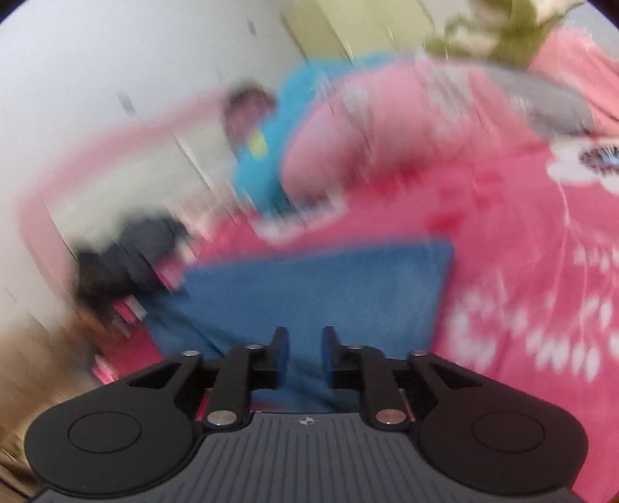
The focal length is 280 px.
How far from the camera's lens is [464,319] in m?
0.179

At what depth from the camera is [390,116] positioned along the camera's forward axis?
0.453 metres

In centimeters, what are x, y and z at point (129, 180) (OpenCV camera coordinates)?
(-69.0, -32.6, 93.7)

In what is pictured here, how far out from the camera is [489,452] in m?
0.040

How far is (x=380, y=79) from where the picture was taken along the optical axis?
1.520 feet

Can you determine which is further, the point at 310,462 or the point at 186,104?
the point at 186,104

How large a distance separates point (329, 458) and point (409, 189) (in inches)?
18.94

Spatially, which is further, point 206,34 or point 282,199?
point 206,34

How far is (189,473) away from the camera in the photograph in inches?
1.56

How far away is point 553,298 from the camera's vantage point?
145mm

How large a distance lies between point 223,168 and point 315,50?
1.497 m

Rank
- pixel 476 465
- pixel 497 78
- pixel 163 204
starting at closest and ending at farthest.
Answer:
pixel 476 465 → pixel 497 78 → pixel 163 204

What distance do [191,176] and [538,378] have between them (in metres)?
1.273

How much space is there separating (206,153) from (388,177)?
3.152ft

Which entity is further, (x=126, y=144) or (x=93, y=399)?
(x=126, y=144)

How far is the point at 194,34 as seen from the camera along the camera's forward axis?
121.1 centimetres

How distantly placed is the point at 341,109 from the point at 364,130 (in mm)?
73

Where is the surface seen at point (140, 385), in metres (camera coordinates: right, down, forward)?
(-0.048, 0.035, 0.069)

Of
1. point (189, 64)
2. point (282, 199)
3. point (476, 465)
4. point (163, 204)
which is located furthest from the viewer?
point (189, 64)

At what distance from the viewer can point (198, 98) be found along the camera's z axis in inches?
47.91

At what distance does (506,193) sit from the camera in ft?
0.984

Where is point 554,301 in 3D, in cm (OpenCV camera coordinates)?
(16.9, 2.5, 14.2)

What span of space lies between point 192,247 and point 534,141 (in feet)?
2.871
